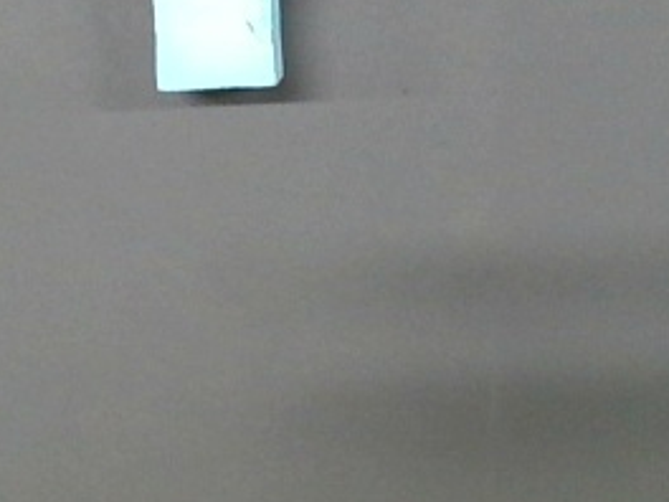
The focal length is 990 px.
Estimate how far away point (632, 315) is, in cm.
54.9
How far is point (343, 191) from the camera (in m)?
0.54
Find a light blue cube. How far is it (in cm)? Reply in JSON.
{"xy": [216, 6], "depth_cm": 46.0}
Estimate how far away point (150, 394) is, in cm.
56.9
